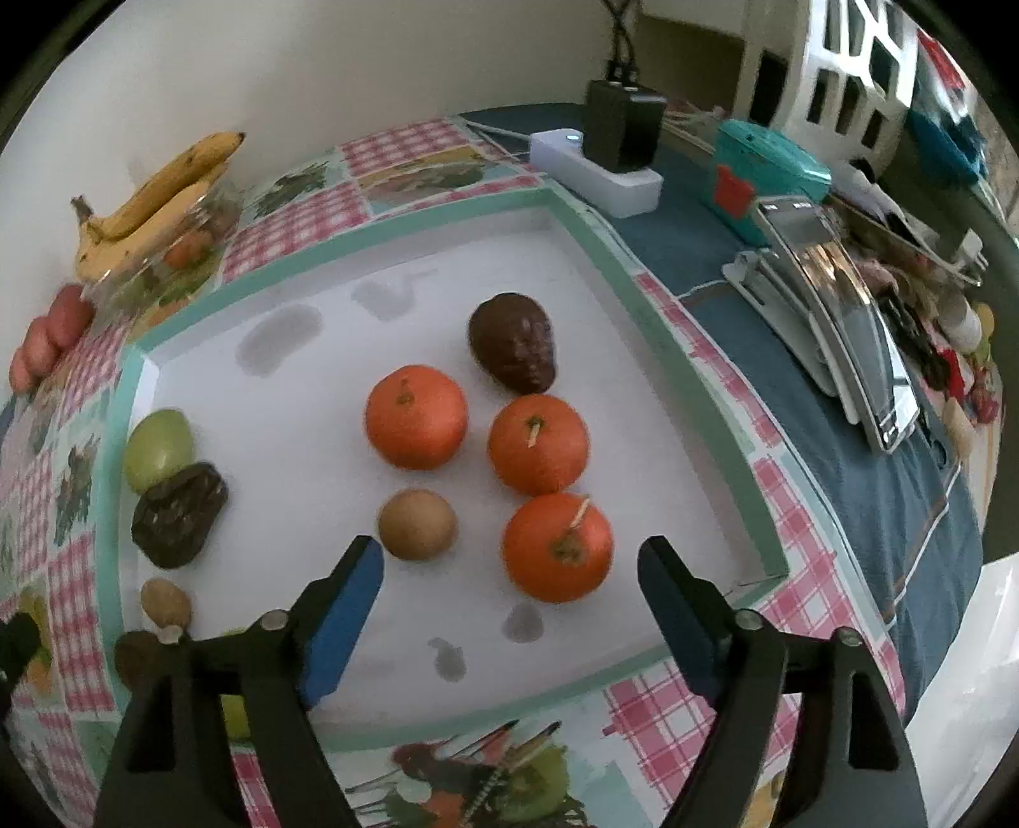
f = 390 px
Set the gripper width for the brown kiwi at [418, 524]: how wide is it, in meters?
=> around 0.03 meters
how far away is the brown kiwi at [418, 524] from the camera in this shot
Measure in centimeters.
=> around 13 centimeters
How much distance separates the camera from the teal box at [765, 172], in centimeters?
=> around 18 centimeters
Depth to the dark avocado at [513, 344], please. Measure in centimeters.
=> around 15 centimeters
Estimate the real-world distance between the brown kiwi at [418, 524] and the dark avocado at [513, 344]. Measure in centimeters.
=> around 8 centimeters
